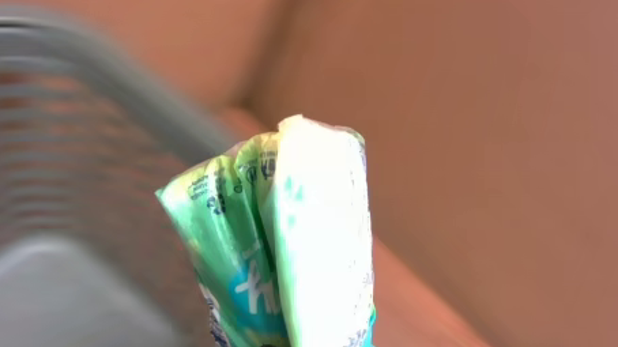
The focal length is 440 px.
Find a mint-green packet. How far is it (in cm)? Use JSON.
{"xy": [267, 206], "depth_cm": 9.2}
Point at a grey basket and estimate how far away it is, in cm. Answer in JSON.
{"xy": [40, 343], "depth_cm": 41.7}
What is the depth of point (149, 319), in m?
0.465
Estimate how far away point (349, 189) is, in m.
0.100
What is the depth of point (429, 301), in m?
0.679
